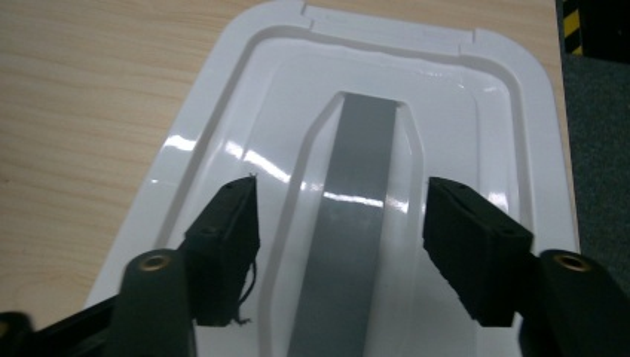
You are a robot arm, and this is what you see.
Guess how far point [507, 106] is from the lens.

154 mm.

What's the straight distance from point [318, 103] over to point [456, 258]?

99 mm.

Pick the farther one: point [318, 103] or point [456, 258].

Point [318, 103].

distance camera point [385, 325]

113 mm.

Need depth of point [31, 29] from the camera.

186 mm.

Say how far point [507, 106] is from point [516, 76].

17 mm.

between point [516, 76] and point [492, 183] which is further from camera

Point [516, 76].

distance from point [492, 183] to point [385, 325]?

75 mm.

